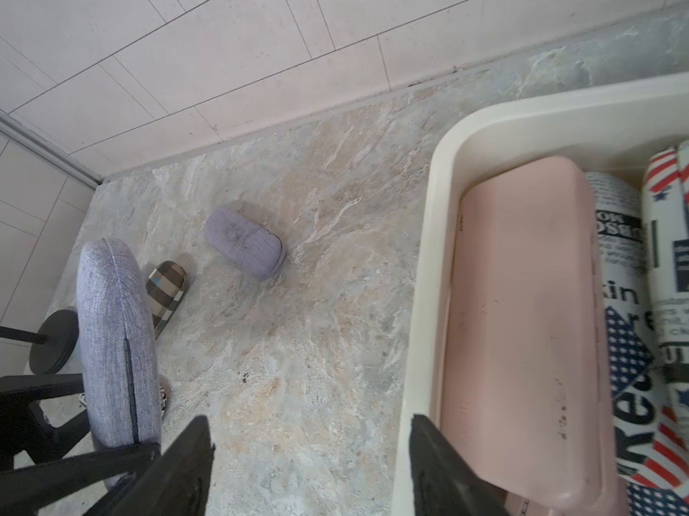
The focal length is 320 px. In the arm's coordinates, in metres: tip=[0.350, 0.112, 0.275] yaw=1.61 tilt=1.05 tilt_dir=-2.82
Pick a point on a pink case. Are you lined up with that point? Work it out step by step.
Pink case: pixel (522, 339)
Spot straight below the gripper: (431, 441)
Gap right in the image ≈ 0.073 m
Gap up in the image ≈ 0.040 m
Image right, in the arm's axes = (cos(yaw), sin(yaw)) = (cos(1.61), sin(1.61)) = (-0.039, 0.999)
Image up, in the arm's axes = (-sin(yaw), cos(yaw)) = (-0.999, -0.039)
Move = gap right × image right + gap up × image up = 0.073 × (-0.039, 0.999) + 0.040 × (-0.999, -0.039) = (-0.043, 0.071) m
Goal = tip + move = (0.350, 0.112) + (-0.043, 0.071) = (0.307, 0.183) m
Length of the move = √((-0.043)² + 0.071²) = 0.083 m
Lined up (within 0.02 m)? 0.083 ≥ 0.02, so no
